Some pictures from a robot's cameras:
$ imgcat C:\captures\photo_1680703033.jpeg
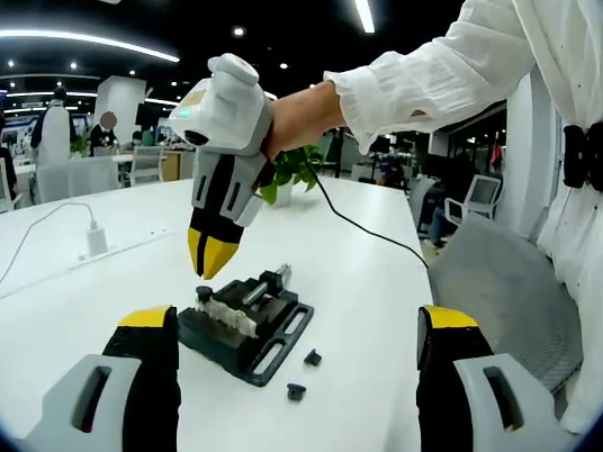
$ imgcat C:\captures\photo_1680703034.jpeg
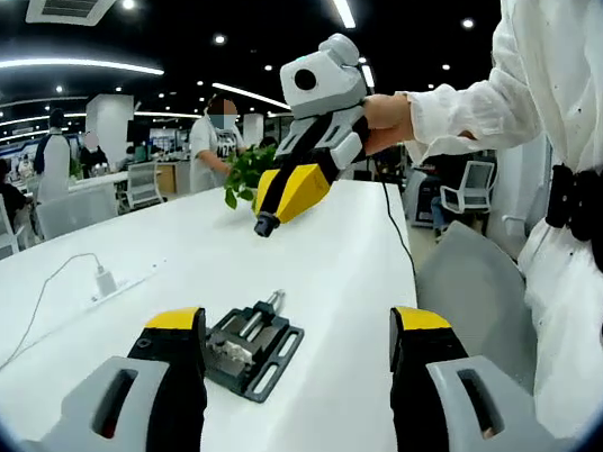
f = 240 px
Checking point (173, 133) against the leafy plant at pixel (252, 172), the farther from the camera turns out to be point (173, 133).
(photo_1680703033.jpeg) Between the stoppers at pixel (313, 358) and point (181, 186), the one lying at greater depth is point (181, 186).
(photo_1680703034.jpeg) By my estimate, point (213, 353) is 0.25 meters from the camera.
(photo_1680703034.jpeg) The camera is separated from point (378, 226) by 0.87 meters.
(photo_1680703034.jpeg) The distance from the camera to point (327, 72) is 0.19 meters.
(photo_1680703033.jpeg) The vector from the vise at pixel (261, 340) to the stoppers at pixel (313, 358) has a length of 0.06 meters.
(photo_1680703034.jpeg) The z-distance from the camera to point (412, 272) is 0.54 meters.
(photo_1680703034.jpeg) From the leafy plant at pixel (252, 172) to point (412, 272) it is 0.60 meters.
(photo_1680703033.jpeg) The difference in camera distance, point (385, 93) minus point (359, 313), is -0.14 meters.
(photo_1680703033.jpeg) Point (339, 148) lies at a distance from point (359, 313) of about 2.01 meters.
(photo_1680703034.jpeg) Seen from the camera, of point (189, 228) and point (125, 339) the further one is point (189, 228).
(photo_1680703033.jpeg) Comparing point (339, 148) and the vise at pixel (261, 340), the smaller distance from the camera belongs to the vise at pixel (261, 340).
